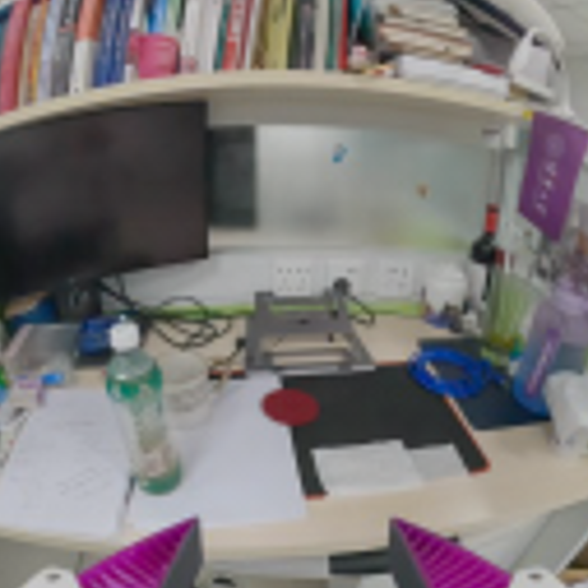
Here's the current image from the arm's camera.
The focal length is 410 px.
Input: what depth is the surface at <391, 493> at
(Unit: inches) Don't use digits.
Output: Eighteen inches
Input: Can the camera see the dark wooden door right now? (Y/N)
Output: N
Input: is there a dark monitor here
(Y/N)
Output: Y
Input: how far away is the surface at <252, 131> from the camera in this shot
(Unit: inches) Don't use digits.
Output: Thirty inches
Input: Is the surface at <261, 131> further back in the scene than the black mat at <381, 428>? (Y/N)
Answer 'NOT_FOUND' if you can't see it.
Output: Y
